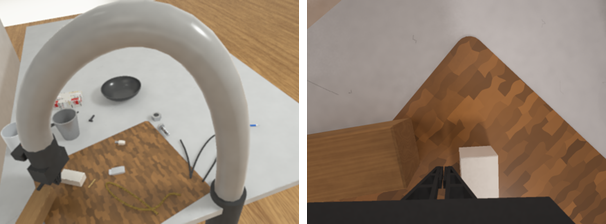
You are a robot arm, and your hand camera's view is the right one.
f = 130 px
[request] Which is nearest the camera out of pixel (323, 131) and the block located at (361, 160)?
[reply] Of pixel (323, 131) and the block located at (361, 160), nearest the camera position is the block located at (361, 160).
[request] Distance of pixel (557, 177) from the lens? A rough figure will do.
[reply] Pixel (557, 177) lies at roughly 0.13 m from the camera.
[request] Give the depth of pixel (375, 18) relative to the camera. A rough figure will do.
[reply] Looking through the camera, pixel (375, 18) is about 0.12 m away.
